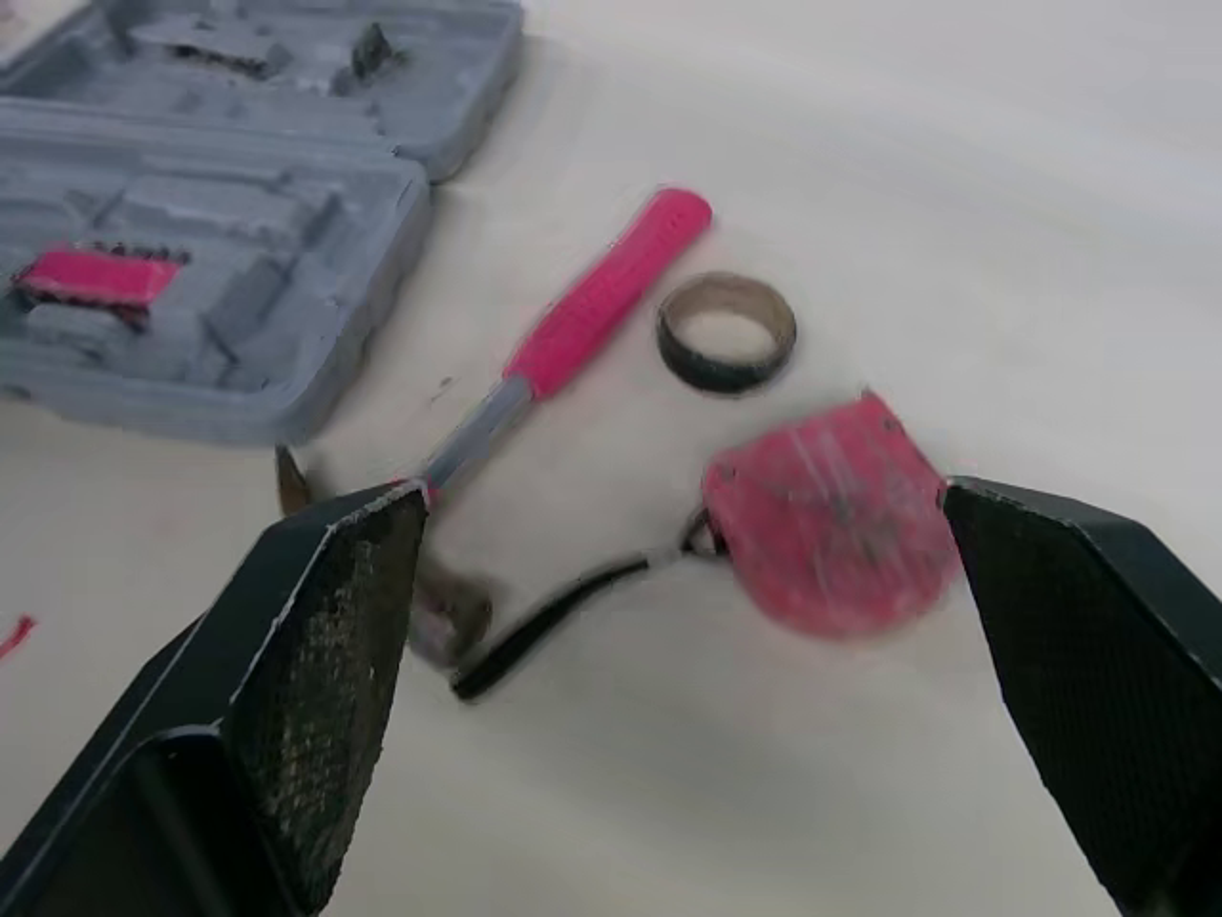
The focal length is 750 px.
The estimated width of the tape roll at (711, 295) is 43 millimetres.
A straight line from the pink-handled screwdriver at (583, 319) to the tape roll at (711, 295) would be 44 millimetres long.
